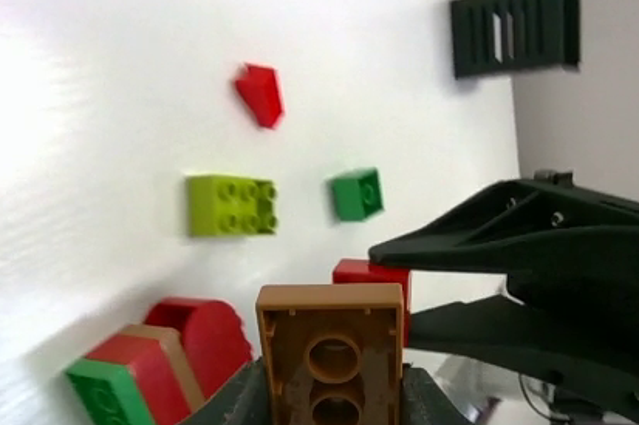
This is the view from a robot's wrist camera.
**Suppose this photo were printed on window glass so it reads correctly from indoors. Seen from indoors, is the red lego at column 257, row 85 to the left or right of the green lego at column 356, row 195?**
Left.

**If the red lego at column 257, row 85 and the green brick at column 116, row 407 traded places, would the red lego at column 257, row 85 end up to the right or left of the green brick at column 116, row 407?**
Left.

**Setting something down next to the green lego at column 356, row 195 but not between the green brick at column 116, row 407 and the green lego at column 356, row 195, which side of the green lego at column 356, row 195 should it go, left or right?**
Right.

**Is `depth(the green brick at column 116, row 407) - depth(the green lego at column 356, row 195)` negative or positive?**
Negative.

